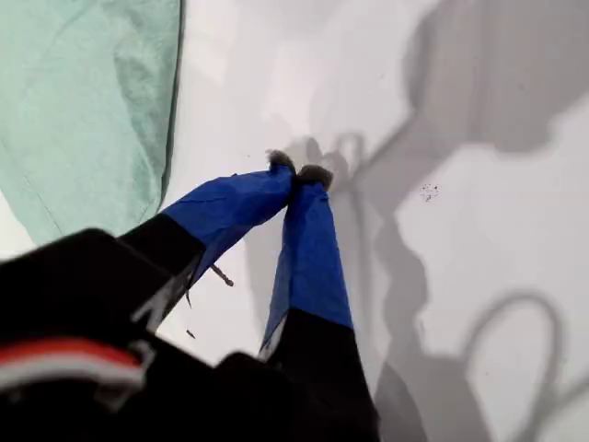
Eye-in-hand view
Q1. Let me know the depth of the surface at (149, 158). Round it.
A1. About 25cm

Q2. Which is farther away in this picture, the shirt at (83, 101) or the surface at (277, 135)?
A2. The shirt at (83, 101)

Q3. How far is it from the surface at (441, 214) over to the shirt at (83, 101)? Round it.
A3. About 22cm

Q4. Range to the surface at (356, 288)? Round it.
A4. About 20cm

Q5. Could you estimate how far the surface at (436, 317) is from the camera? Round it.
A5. About 19cm

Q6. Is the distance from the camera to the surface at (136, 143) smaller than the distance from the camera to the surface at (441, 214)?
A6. No

